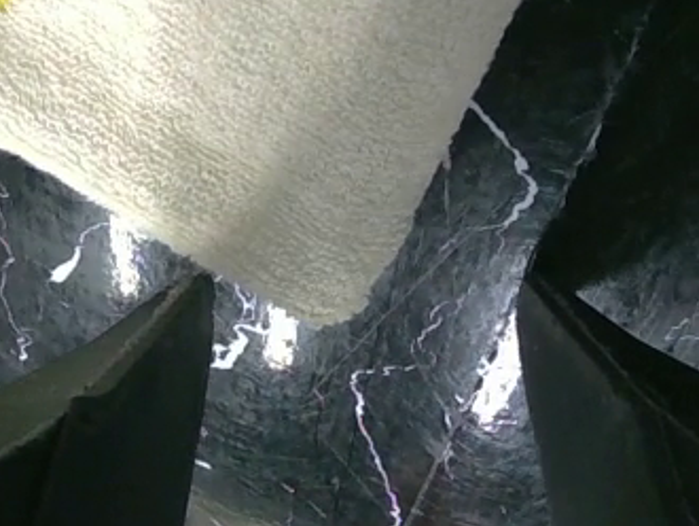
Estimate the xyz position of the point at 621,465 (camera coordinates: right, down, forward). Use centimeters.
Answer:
(3.0, 2.2, 9.3)

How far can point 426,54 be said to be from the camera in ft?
0.343

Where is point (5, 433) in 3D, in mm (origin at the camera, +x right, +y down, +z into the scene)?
(-33, 16, 82)

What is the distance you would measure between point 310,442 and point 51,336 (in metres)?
0.075

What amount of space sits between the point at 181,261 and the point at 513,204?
7.9cm

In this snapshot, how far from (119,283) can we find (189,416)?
0.231ft

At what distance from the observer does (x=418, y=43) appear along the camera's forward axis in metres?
0.104

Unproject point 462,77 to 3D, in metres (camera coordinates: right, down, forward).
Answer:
(0.015, -0.024, 0.107)

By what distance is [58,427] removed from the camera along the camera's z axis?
0.277 ft

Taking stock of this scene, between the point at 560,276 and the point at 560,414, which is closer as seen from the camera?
the point at 560,414

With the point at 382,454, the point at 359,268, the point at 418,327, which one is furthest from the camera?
the point at 382,454

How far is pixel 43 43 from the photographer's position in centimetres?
13.0

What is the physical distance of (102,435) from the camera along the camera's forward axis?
9.4cm

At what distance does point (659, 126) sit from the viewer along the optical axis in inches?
4.72

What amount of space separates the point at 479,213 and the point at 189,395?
0.057 m

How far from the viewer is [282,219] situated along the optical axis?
12.6 cm

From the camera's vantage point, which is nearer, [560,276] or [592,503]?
[592,503]

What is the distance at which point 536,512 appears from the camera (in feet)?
0.641

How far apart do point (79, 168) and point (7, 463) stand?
7.1 cm

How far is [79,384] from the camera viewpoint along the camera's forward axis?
97 mm

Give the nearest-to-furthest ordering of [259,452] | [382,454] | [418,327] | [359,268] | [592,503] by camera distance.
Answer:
[592,503] < [359,268] < [418,327] < [382,454] < [259,452]

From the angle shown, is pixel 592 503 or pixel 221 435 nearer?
pixel 592 503

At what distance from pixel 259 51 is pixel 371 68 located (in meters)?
0.016
